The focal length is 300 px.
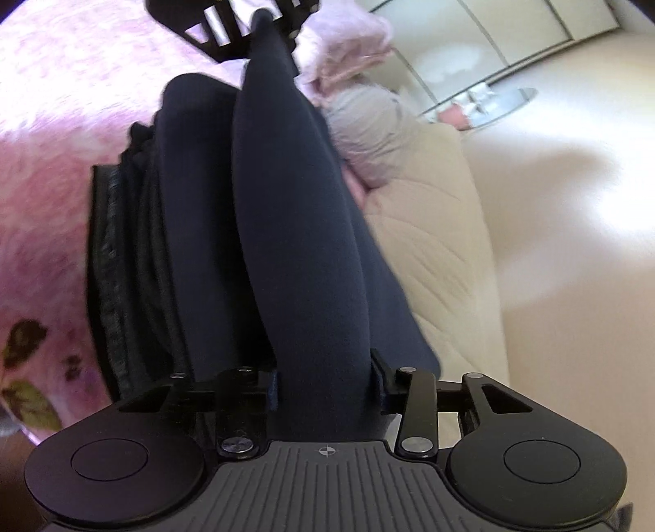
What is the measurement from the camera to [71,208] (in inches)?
10.15

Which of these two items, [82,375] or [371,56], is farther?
[371,56]

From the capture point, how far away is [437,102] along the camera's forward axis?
156.8cm

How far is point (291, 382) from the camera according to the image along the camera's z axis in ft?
0.36

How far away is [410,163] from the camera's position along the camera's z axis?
845 mm

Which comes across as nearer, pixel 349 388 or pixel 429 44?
pixel 349 388

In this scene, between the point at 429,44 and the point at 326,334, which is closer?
the point at 326,334

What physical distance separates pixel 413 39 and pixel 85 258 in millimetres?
2004

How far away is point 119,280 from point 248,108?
207 millimetres

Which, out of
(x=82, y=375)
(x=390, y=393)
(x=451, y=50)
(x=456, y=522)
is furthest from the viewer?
(x=451, y=50)

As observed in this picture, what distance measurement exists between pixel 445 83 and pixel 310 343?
200.4 cm

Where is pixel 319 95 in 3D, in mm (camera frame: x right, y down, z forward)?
(-2, -474, 655)

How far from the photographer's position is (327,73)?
0.62 meters

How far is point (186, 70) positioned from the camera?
493 millimetres

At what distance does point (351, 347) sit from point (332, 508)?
72 millimetres

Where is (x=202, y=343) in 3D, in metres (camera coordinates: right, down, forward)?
(-0.055, 0.027, 0.134)

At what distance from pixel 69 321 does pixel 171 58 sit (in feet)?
1.95

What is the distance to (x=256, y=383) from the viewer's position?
0.09m

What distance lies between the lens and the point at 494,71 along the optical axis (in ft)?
4.17

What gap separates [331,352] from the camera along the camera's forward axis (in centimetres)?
11.0

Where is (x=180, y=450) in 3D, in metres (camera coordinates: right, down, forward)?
(-0.029, 0.034, 0.052)

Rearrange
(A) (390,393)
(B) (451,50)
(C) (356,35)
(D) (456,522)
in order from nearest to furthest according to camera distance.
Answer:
(D) (456,522)
(A) (390,393)
(C) (356,35)
(B) (451,50)

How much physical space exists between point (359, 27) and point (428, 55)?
1187 mm
